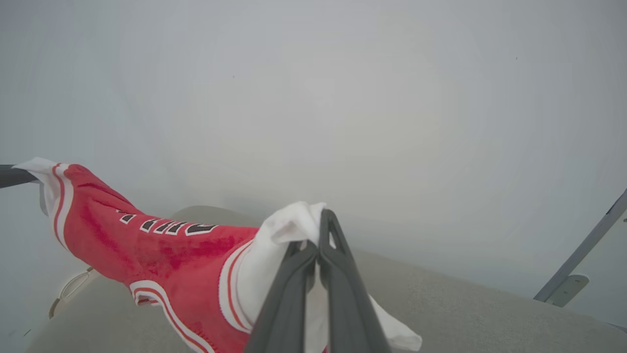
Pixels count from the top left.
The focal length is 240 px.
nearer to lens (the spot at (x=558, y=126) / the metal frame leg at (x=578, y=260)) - The spot at (x=558, y=126)
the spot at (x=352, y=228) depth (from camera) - 700 mm
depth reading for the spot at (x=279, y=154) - 644 mm
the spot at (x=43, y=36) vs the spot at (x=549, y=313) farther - The spot at (x=43, y=36)
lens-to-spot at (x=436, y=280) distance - 474 mm
